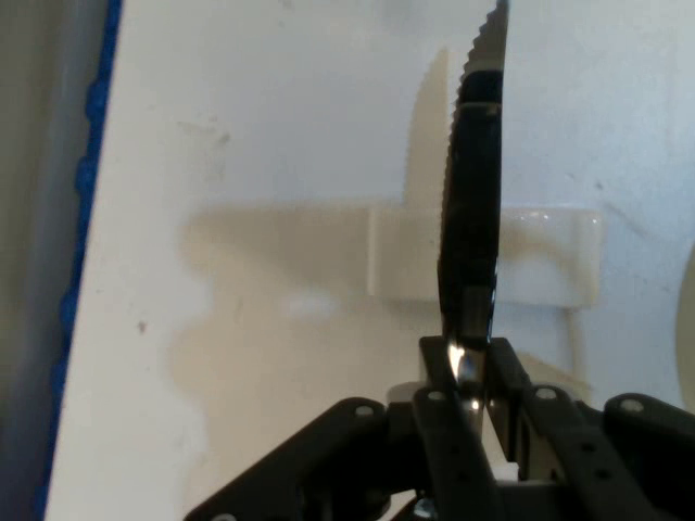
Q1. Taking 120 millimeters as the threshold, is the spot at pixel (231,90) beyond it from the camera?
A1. Yes.

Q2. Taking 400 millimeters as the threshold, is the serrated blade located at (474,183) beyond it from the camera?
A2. No.

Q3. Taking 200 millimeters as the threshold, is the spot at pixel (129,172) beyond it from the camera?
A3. Yes.

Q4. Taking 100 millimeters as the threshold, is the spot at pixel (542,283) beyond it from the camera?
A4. Yes.

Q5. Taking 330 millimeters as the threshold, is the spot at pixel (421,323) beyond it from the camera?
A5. No.

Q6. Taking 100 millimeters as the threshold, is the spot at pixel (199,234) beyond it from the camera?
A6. Yes.

